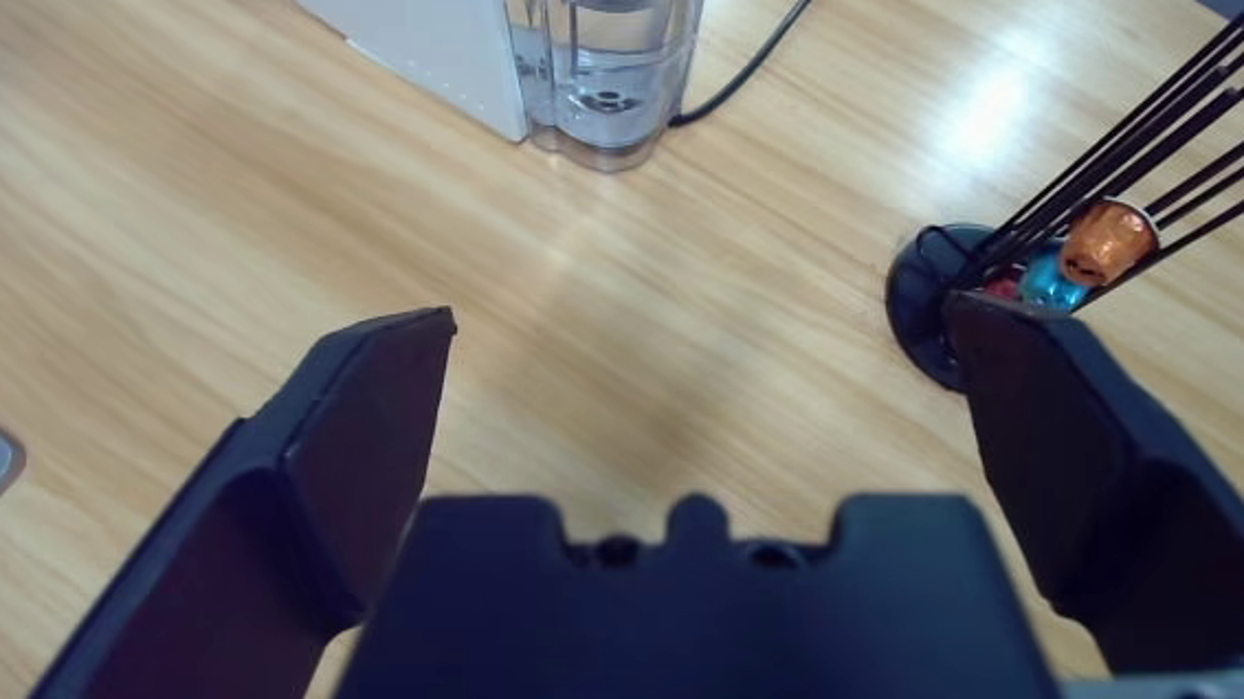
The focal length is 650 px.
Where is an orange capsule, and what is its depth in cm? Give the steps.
Position in the image: (1108, 240)
Edges: (1079, 219), (1128, 269)
Size in the image = sqrt((1128 - 1079)^2 + (269 - 219)^2) = 70 px
Real size ≈ 2.7 cm
Depth = focal length * real size / size in the image = 650 * 2.7 / 70 = 25.1 cm
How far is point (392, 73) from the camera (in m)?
0.396
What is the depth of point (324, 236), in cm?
35.7
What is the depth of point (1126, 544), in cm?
7.7
